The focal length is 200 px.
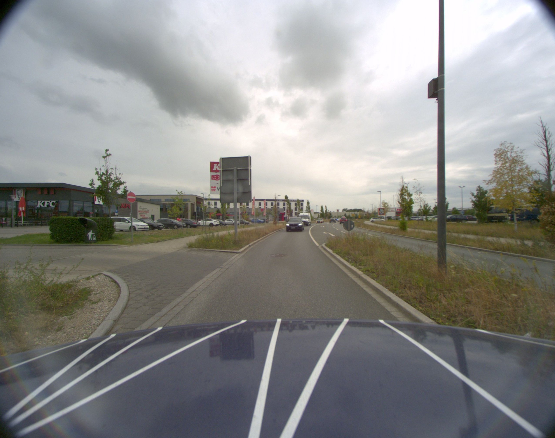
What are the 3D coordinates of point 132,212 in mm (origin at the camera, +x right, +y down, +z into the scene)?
(-32159, -1481, 44659)

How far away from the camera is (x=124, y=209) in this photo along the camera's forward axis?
42.4 meters

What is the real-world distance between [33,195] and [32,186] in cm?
259

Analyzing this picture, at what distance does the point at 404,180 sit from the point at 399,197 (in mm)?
1649

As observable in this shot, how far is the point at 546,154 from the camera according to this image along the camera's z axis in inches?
304

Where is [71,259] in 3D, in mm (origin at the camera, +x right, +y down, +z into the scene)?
(-7877, 1533, 7700)

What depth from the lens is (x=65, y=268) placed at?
6382 mm

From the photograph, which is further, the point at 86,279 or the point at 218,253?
the point at 218,253

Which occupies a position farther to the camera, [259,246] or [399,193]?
[399,193]

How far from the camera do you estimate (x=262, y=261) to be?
7670 mm

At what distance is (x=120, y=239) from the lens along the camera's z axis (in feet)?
44.6

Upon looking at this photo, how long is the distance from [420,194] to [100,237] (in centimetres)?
3500

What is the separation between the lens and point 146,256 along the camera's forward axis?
8.54 m

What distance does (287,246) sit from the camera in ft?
37.8

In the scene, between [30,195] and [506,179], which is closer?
[506,179]

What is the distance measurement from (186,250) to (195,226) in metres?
23.8

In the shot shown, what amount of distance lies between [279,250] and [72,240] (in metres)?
11.2

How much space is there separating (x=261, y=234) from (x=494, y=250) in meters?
13.5

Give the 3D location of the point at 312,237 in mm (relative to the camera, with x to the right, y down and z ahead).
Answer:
(2890, 1500, 16010)

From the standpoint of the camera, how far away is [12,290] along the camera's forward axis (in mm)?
3531

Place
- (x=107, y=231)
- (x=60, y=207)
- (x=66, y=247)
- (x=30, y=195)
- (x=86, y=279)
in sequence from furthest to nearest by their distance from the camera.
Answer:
(x=60, y=207) → (x=30, y=195) → (x=107, y=231) → (x=66, y=247) → (x=86, y=279)

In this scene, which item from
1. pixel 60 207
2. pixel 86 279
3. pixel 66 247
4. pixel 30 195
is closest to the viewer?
pixel 86 279

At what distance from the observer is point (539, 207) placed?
7941 millimetres
